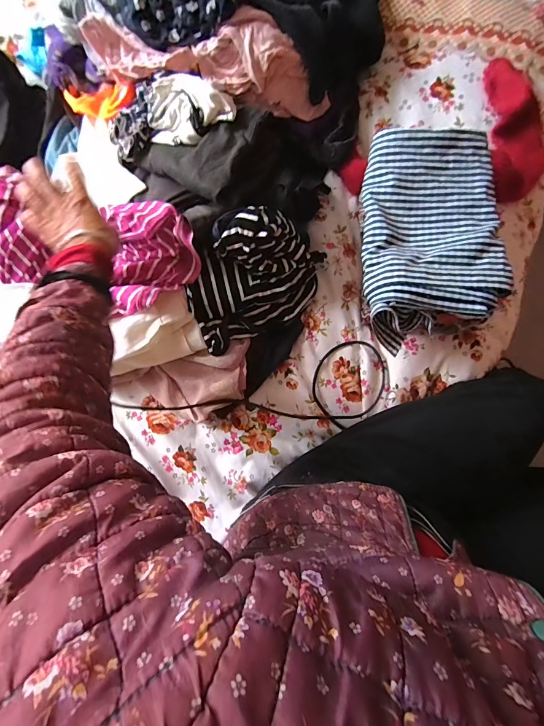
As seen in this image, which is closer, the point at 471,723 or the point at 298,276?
the point at 471,723

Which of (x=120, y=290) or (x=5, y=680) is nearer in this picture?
(x=5, y=680)

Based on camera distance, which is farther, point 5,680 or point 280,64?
point 280,64

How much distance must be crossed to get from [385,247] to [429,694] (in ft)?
1.546

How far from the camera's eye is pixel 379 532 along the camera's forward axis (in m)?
0.363

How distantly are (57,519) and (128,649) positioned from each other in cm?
8.4

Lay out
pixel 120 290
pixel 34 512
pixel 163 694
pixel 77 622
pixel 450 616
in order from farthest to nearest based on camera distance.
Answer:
1. pixel 120 290
2. pixel 450 616
3. pixel 34 512
4. pixel 77 622
5. pixel 163 694

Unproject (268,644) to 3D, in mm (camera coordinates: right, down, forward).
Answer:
(-1, 101, 127)

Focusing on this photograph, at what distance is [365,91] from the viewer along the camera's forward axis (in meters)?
0.597

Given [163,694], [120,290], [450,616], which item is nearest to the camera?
[163,694]

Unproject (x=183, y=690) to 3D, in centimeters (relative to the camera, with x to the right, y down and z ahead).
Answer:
(-2.8, 10.2, 11.0)

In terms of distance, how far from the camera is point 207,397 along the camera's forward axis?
530 millimetres

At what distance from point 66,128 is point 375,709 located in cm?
78.8

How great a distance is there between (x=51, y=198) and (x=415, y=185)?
1.550ft

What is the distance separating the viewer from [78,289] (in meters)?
0.344

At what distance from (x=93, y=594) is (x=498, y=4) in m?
0.906

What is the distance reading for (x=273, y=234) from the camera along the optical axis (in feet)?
1.517

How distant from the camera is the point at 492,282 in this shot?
17.93 inches

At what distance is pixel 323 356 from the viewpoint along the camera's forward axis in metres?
0.564

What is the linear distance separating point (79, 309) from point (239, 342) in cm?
24.9

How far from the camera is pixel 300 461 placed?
0.515m

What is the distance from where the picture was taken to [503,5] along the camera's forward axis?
56.8cm

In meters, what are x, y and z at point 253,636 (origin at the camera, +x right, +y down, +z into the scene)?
(-0.007, 0.099, 0.128)
